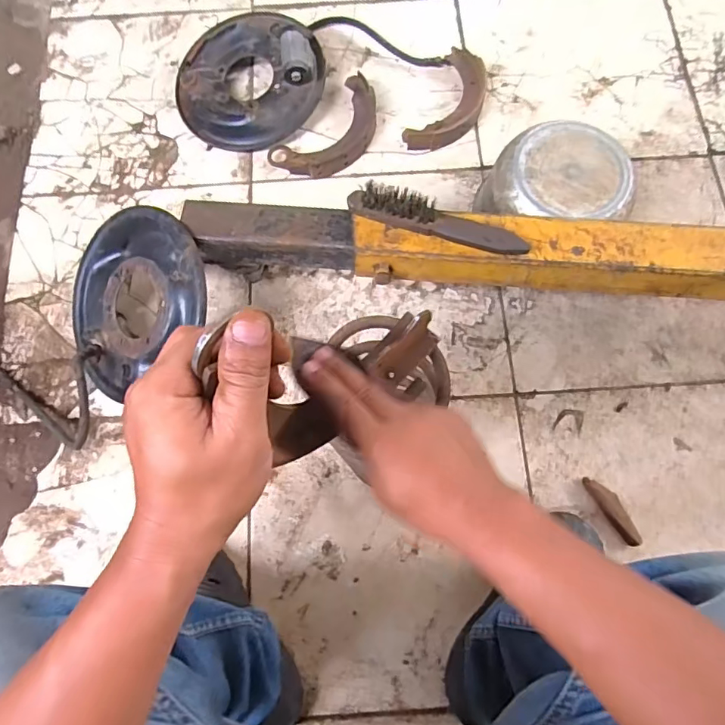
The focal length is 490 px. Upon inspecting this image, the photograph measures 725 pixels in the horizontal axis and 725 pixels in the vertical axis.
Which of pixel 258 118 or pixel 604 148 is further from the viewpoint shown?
pixel 258 118

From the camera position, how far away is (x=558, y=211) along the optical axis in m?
0.69

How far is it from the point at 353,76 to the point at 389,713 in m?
0.98

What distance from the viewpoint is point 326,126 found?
34.31 inches

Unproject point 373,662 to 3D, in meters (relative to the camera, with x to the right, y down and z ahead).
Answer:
(0.014, 0.392, 0.643)

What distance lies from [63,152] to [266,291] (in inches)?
18.42

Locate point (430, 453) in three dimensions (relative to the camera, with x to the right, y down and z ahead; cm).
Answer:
(4.3, 5.8, 31.1)

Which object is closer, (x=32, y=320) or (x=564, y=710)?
(x=564, y=710)

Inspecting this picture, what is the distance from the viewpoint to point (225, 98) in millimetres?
865

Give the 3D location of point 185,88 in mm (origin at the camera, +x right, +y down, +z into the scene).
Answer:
(-313, -485, 873)

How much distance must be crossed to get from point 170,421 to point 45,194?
854mm

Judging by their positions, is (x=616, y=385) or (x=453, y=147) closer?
(x=616, y=385)

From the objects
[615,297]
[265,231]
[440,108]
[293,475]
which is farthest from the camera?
[440,108]

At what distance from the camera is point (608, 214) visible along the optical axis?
685 millimetres

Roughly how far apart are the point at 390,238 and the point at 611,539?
1.679ft

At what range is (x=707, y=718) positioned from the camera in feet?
0.76

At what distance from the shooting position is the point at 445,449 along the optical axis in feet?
1.02

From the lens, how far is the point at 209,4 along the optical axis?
0.95m

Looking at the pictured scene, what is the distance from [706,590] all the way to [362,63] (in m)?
0.94

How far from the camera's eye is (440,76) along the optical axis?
0.90 metres

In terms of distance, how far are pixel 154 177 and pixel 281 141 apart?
23.2cm

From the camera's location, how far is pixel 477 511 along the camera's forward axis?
296 millimetres

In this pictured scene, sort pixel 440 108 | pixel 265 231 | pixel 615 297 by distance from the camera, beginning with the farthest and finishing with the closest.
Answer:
1. pixel 440 108
2. pixel 615 297
3. pixel 265 231
